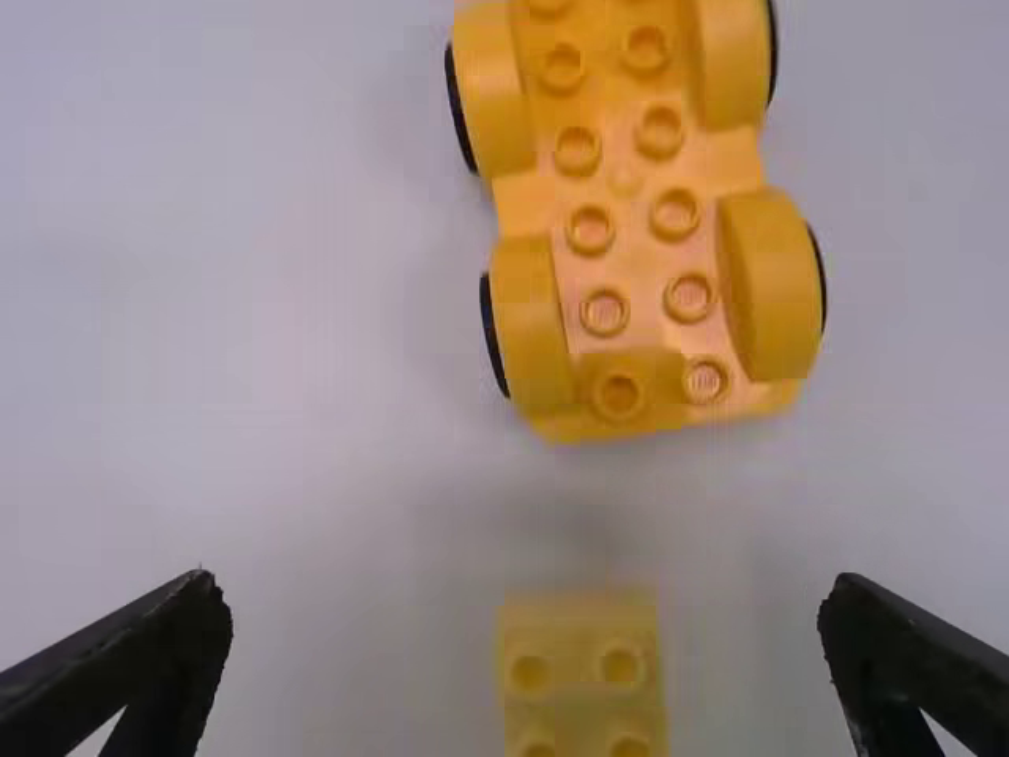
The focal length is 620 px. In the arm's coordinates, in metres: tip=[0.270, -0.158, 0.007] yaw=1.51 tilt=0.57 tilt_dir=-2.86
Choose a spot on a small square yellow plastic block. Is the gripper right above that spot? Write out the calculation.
Small square yellow plastic block: pixel (579, 671)
Spot straight below the gripper: (561, 555)
Offset right in the picture ≈ 0.006 m
Offset up in the picture ≈ -0.018 m
Picture right, in the arm's axes = (cos(yaw), sin(yaw)) = (cos(1.51), sin(1.51)) = (0.061, 0.998)
Picture up, in the arm's axes = (-sin(yaw), cos(yaw)) = (-0.998, 0.061)
Move = offset right · picture right + offset up · picture up = 0.006 · (0.061, 0.998) + (-0.018) · (-0.998, 0.061) = (0.018, 0.005) m
Target = tip + move = (0.270, -0.158) + (0.018, 0.005) = (0.288, -0.153) m
Distance to move = √(0.018² + 0.005²) = 0.019 m
Lined up (within 0.02 m)? 0.019 < 0.02, so yes
